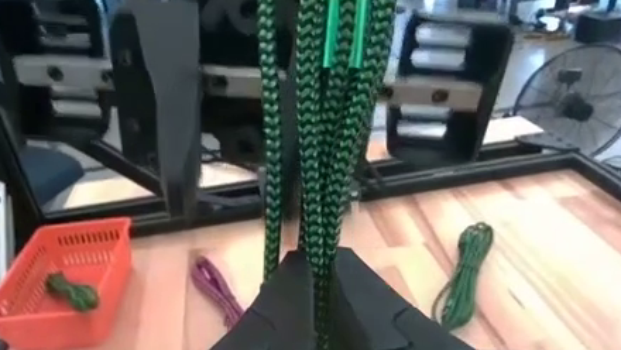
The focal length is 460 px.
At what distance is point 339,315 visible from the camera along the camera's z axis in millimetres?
80

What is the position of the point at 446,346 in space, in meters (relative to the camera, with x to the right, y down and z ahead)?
(0.018, 0.024, 0.063)

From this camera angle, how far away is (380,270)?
495mm

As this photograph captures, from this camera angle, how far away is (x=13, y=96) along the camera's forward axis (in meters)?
0.164

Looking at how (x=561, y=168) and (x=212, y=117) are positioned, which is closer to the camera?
(x=212, y=117)

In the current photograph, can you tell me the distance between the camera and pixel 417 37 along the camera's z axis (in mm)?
177

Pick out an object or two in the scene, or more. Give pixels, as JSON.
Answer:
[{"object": "green braided USB cable", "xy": [315, 105]}]

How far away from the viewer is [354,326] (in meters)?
0.072

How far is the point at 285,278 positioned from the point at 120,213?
57.7 centimetres

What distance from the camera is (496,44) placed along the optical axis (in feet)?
0.575

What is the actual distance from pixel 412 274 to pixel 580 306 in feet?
0.494

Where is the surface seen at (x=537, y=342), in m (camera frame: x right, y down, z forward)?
(0.193, 0.144, 0.404)

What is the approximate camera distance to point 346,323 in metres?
0.076

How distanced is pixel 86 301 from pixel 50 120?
251 mm

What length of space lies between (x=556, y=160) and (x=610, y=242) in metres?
0.164

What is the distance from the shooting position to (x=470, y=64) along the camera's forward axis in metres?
0.180

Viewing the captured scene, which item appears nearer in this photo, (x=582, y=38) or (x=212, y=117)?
(x=212, y=117)

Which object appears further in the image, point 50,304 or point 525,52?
point 525,52
